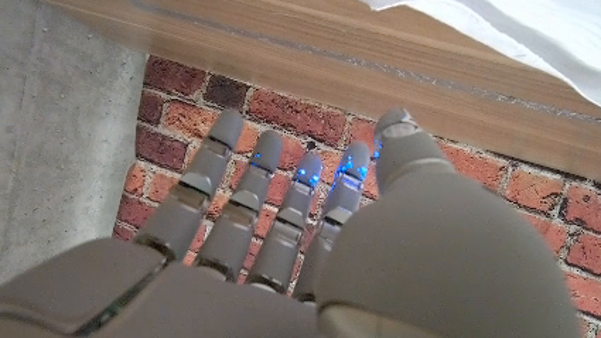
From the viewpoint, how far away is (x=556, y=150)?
459 mm

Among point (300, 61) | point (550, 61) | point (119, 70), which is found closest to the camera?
point (550, 61)

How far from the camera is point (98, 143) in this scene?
673 millimetres

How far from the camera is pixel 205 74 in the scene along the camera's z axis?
0.637 meters

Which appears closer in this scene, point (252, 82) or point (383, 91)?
point (383, 91)

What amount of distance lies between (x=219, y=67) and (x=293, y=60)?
0.687 feet

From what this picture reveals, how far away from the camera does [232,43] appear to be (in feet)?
1.393

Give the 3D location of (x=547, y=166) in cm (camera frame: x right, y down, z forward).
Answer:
(42.3, -0.1, 56.3)

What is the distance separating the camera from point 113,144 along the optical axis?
67.8 cm

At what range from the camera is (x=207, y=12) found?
0.352 m

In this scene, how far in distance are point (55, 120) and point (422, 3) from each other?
621mm

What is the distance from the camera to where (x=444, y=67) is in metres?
0.308

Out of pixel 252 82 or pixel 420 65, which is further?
pixel 252 82

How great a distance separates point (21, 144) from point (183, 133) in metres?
0.258

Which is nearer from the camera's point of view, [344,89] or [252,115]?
[344,89]

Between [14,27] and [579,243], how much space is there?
96.8 cm

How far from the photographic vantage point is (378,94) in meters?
0.451

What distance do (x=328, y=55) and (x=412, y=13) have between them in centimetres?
13.7

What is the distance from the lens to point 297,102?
616mm

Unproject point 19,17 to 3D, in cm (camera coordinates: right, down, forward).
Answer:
(-41.5, -20.3, 47.4)

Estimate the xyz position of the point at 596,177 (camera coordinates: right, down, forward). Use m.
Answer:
(0.485, 0.016, 0.541)

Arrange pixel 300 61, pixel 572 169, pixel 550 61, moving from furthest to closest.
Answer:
pixel 572 169 > pixel 300 61 > pixel 550 61

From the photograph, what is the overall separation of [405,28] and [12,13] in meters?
0.543
